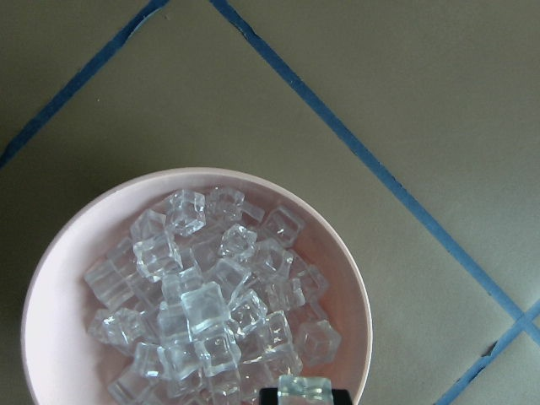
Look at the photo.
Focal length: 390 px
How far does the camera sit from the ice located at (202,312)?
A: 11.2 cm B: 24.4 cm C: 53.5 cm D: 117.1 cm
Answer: B
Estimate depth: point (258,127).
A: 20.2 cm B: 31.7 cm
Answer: B
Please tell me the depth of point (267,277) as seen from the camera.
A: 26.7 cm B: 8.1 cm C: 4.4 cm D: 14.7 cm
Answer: A
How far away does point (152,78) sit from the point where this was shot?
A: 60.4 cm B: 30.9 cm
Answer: B
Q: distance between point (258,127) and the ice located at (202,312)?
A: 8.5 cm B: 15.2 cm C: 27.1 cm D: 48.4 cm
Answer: B
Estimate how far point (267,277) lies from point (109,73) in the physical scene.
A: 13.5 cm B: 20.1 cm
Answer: B
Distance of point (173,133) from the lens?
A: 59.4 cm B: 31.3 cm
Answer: B
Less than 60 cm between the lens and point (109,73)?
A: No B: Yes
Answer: B
